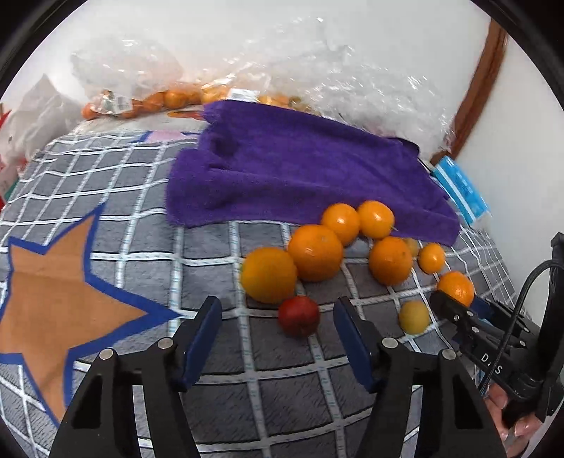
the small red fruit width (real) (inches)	1
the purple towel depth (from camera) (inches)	9
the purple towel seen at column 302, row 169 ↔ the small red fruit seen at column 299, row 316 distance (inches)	7
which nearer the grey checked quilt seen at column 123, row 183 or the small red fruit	small red fruit
